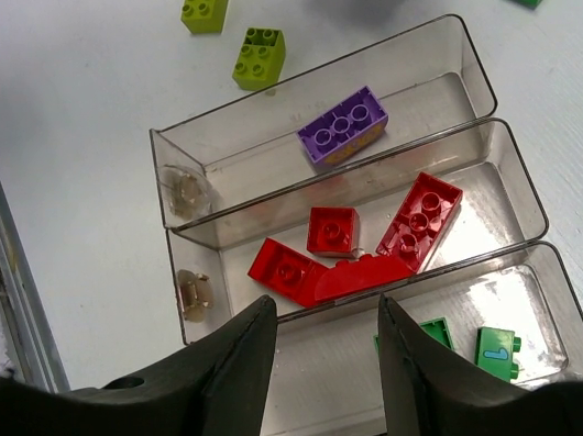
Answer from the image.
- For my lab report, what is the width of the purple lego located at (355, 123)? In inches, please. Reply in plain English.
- The width of the purple lego located at (355, 123) is 1.4in.
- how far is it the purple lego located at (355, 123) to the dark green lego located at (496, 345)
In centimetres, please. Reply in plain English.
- Between the purple lego located at (355, 123) and the dark green lego located at (496, 345), the distance is 18.5cm.
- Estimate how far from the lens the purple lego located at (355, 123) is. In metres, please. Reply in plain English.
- The purple lego located at (355, 123) lies at roughly 0.320m from the camera.
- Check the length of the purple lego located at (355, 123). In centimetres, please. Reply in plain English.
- Lengthwise, the purple lego located at (355, 123) comes in at around 6.4cm.
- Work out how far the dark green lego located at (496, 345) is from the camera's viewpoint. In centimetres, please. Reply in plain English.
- The distance from the camera to the dark green lego located at (496, 345) is 25.4cm.
